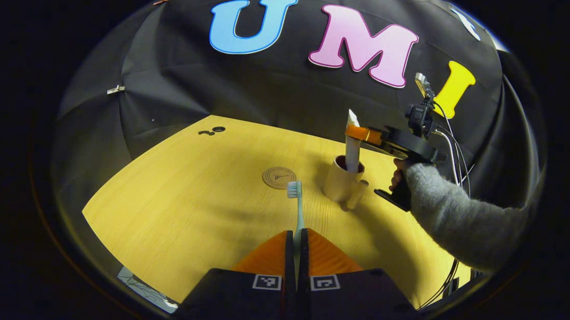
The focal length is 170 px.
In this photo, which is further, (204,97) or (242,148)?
(204,97)

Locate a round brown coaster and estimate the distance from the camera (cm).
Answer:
(279,177), 44.3 cm

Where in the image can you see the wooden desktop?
[185, 202]

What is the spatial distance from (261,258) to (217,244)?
212mm

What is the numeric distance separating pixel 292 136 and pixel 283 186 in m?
0.32

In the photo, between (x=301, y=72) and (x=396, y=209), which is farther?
(x=301, y=72)

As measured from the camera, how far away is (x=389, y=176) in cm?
49.6

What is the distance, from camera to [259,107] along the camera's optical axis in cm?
66.9

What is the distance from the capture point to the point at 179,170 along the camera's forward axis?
0.39 m

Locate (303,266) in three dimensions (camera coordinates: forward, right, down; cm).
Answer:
(8.1, 1.0, 7.4)

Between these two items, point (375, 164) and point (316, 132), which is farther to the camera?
point (316, 132)

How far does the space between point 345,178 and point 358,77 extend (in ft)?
1.31

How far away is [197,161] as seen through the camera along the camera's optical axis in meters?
0.44

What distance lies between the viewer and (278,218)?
1.065ft

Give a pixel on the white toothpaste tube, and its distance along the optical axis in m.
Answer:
(352, 145), 0.327 m

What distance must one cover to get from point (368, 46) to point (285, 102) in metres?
0.40

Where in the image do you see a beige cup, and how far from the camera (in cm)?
(339, 180), 35.5 cm

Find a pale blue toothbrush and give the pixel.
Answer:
(298, 192)

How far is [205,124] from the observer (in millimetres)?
666

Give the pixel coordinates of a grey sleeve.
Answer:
[454,212]

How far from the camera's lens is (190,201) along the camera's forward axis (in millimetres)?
315

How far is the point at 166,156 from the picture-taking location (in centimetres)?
42.6

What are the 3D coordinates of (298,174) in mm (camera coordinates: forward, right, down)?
(464, 39, 47)
